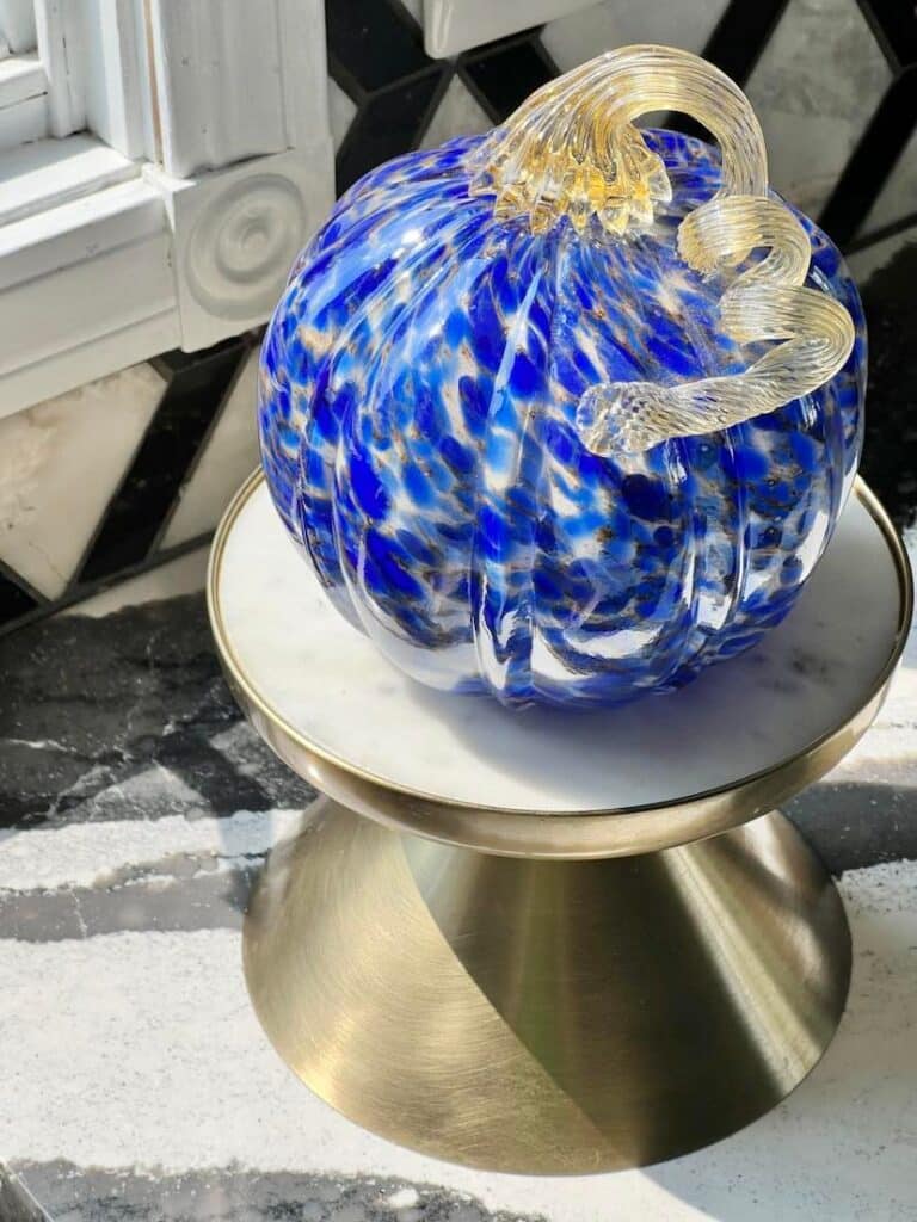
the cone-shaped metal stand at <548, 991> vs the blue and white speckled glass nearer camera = blue and white speckled glass
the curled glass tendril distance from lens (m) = 0.757
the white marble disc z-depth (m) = 0.825
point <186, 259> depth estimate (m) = 1.023
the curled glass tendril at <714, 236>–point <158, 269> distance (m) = 0.317
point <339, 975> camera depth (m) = 0.940
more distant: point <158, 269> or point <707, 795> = point <158, 269>
